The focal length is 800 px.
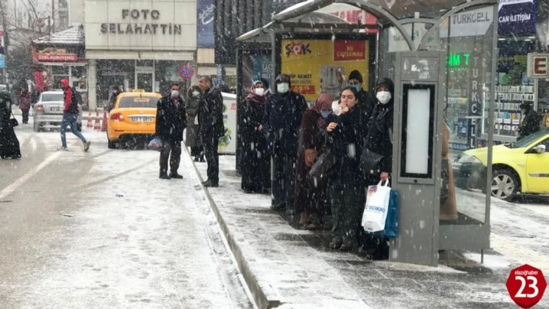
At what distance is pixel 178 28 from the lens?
47.8m

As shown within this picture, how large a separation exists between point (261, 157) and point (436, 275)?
19.0 feet

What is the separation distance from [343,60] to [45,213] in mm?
4582

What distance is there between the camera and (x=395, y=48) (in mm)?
10141

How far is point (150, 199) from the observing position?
40.7 ft

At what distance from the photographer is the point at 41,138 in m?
25.5

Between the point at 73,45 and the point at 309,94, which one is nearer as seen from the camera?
the point at 309,94

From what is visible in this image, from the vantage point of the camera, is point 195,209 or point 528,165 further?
point 528,165

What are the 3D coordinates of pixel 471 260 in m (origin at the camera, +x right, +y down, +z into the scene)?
(1.92, 1.03, 7.77)

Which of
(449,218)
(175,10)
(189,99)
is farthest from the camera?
(175,10)

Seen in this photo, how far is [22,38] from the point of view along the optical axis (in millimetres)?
66750

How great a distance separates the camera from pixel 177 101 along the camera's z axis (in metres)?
14.9

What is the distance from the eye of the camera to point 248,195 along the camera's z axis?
484 inches

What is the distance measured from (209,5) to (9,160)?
31.3m

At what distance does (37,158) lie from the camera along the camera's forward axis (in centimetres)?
1866

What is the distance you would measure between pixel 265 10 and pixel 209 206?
2132 centimetres

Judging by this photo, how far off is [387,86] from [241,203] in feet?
14.7

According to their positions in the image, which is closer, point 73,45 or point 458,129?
point 458,129

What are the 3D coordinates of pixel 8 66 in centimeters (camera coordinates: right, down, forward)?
(-2128, -703, 6356)

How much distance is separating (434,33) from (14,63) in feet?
202

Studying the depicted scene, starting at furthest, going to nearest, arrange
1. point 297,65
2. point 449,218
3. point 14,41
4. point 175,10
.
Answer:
point 14,41 → point 175,10 → point 297,65 → point 449,218

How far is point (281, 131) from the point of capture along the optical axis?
10023mm

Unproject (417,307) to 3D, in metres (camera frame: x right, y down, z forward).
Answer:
(1.03, 1.10, 5.73)
